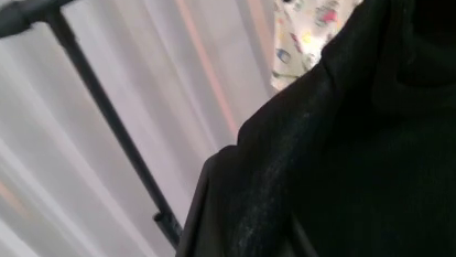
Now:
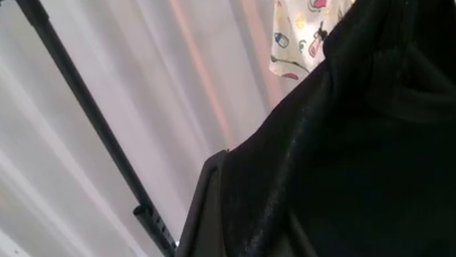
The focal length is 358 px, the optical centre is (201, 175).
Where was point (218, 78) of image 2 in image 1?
[229, 87]
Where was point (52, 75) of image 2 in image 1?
[69, 88]
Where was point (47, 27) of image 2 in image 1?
[75, 45]
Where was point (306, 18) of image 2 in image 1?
[313, 32]
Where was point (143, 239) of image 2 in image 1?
[160, 246]
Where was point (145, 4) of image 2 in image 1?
[158, 18]
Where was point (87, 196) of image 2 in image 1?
[103, 204]
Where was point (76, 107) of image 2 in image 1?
[92, 118]
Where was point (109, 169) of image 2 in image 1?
[124, 177]
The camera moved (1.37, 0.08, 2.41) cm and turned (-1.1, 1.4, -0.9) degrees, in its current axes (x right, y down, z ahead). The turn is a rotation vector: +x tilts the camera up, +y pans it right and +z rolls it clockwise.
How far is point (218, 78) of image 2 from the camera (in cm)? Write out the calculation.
Same point in image 1: (229, 87)
Lens distortion: small
Without the rotation = (229, 87) rotated by (1.1, -1.4, 0.9) degrees = (222, 80)
Parallax in x = 222 − 218 = 4 px, too small to triangulate
Depth ≈ 114.9 cm
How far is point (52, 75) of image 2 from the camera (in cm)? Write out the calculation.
Same point in image 1: (69, 88)
Lens distortion: small
Without the rotation = (69, 88) rotated by (1.1, -1.4, 0.9) degrees = (60, 78)
Parallax in x = 60 − 52 = 8 px, too small to triangulate
Depth ≈ 99.7 cm
